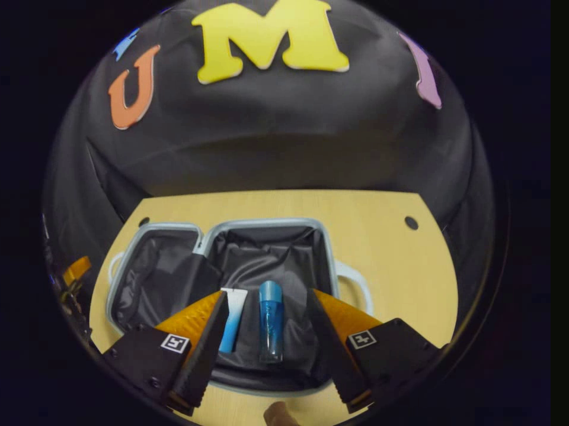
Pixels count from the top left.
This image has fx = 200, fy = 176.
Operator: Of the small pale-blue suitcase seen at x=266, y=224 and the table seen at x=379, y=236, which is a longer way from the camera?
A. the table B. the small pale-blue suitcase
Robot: A
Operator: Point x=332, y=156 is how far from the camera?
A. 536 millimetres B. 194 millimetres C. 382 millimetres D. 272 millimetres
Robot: A
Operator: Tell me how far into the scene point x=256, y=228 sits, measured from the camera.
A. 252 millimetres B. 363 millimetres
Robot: B
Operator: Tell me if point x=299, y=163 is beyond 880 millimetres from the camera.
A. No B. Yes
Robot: A
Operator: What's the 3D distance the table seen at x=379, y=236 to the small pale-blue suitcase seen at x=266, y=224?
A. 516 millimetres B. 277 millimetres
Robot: B
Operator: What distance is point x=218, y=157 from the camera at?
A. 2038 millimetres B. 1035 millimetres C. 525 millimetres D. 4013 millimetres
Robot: C
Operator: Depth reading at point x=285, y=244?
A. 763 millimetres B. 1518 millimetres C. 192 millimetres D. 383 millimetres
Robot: D
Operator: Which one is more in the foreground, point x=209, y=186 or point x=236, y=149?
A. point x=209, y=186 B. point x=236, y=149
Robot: B
